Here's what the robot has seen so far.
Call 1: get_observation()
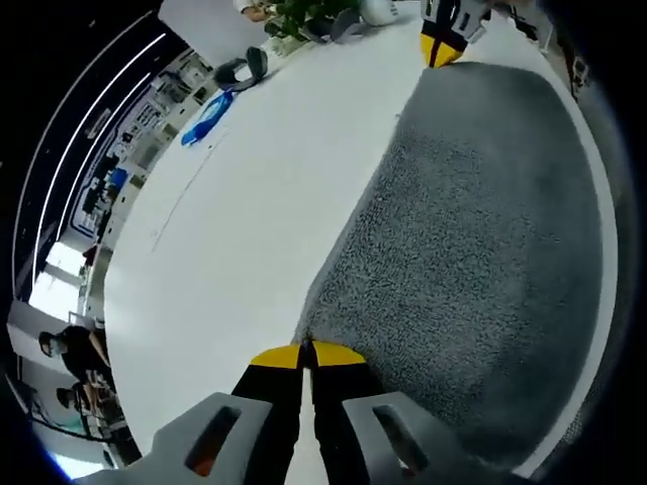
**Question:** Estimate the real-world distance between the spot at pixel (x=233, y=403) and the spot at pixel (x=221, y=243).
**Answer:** Approx. 7.2 inches

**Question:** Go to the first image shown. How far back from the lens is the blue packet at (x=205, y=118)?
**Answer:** Approx. 16.7 inches

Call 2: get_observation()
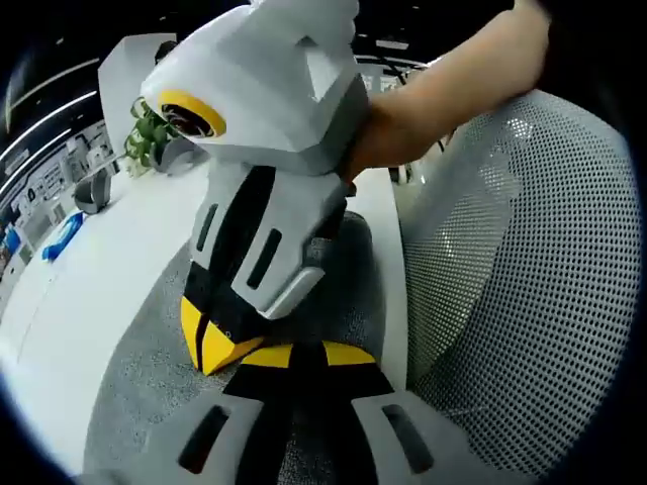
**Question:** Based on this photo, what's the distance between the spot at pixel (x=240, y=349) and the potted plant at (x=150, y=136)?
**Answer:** Approx. 25.0 inches

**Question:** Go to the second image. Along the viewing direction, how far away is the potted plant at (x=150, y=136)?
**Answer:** Approx. 15.8 inches

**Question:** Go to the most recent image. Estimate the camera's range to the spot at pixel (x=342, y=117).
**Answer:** Approx. 2.5 inches

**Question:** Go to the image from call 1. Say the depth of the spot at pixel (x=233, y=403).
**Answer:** Approx. 2.1 inches

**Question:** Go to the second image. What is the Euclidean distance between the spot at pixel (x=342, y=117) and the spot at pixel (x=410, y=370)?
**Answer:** Approx. 5.8 inches

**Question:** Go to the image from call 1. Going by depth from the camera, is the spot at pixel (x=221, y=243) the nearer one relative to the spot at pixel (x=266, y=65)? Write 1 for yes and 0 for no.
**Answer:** 1

